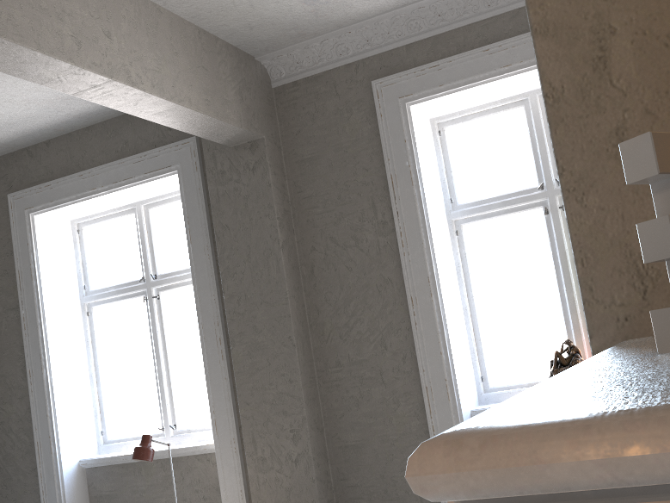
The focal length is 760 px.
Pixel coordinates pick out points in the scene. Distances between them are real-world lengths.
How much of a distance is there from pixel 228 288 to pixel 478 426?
4.69m

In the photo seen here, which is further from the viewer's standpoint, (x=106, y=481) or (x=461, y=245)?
(x=106, y=481)

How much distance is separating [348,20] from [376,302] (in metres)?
1.70

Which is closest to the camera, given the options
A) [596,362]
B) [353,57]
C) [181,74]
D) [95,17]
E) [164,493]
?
[596,362]

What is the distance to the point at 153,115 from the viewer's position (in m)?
4.19

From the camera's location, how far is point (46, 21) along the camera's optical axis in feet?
10.9

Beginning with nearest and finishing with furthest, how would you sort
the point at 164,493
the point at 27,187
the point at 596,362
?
the point at 596,362
the point at 164,493
the point at 27,187

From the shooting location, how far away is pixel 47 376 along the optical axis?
575cm

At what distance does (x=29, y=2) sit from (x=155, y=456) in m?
3.35

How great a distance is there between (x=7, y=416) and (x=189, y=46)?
335cm

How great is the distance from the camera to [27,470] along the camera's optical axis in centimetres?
582

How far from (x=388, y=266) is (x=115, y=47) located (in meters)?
1.95

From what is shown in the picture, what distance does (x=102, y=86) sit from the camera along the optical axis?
12.2ft

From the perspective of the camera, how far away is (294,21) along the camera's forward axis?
4.51 meters

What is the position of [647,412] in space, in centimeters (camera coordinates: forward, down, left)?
(22, 5, -9)

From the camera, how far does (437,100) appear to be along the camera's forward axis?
458cm

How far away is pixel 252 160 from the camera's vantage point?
4857 mm

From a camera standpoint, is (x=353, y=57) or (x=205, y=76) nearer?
(x=205, y=76)

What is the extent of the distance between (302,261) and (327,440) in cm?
113

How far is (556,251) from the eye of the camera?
4.55 metres

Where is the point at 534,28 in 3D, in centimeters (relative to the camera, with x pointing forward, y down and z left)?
(90, -27, -24)

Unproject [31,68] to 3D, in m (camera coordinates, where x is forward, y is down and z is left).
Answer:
(3.41, -0.79, 1.31)
